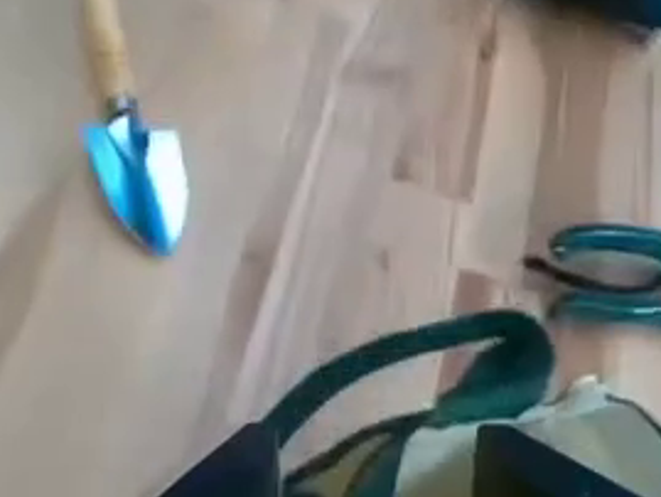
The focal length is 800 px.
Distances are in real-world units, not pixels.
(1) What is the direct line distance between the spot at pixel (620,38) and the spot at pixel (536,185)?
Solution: 14.3 centimeters
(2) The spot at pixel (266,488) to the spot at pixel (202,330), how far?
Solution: 27.4 centimeters
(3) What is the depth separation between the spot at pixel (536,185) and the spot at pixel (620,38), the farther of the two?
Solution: 7.6 centimeters
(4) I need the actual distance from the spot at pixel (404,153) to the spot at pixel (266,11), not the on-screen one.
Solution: 11.7 centimeters
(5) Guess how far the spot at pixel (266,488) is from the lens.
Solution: 8.6 centimeters
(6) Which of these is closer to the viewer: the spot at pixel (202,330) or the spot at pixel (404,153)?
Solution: the spot at pixel (202,330)
